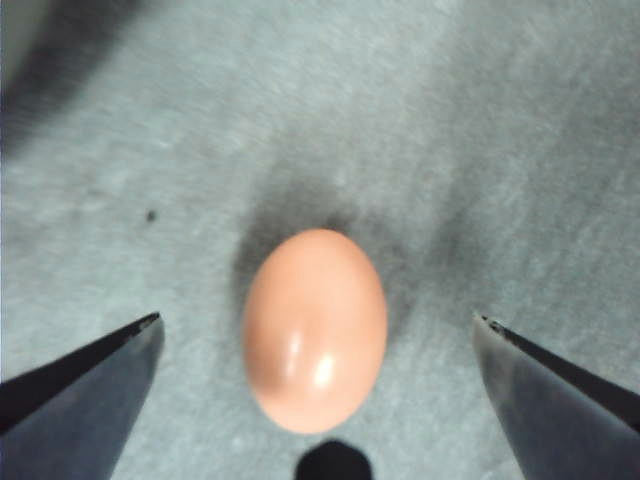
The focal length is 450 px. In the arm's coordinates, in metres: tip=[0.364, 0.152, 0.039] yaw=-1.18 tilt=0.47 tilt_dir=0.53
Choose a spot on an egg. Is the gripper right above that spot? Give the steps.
Egg: pixel (315, 331)
Spot straight below the gripper: (327, 325)
Offset right in the image ≈ -0.002 m
Offset up in the image ≈ 0.000 m
Image right, in the arm's axes = (cos(yaw), sin(yaw)) = (cos(-1.18), sin(-1.18)) = (0.381, -0.925)
Image up, in the arm's axes = (-sin(yaw), cos(yaw)) = (0.925, 0.381)
Move = offset right · image right + offset up · image up = -0.002 · (0.381, -0.925) + 0.000 · (0.925, 0.381) = (-0.001, 0.002) m
Goal = tip + move = (0.364, 0.152) + (-0.001, 0.002) = (0.363, 0.154) m
Distance to move = √((-0.001)² + 0.002²) = 0.002 m
Lined up (within 0.02 m)? 0.002 < 0.02, so yes
